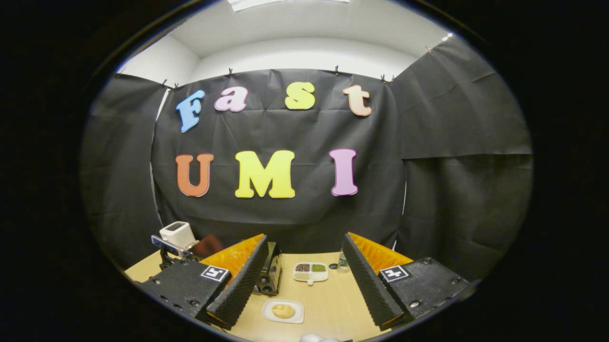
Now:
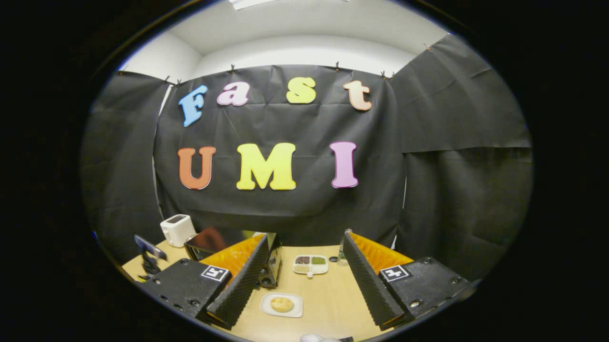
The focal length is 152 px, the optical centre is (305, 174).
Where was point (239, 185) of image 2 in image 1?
[237, 193]
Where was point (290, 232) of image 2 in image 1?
[290, 240]
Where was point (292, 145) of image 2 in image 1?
[291, 153]
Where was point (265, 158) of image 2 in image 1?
[264, 166]
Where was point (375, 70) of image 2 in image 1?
[375, 73]
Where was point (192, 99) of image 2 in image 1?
[190, 104]
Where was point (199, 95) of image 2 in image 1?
[196, 100]
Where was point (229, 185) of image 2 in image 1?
[228, 193]
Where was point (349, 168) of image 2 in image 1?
[349, 176]
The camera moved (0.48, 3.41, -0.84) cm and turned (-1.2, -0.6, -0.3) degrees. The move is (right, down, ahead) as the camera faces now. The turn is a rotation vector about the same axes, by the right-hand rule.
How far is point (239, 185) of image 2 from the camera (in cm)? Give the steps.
In image 1: (237, 193)
Lens distortion: small
With the camera's turn undone = (237, 193) rotated by (1.2, 0.6, 0.3) degrees = (239, 189)
Parallax in y = 189 - 185 = 4 px, too small to triangulate
Depth ≈ 85.7 cm
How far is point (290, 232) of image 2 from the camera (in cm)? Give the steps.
In image 1: (290, 240)
Lens distortion: too large to triangulate
Depth ≈ 86.1 cm
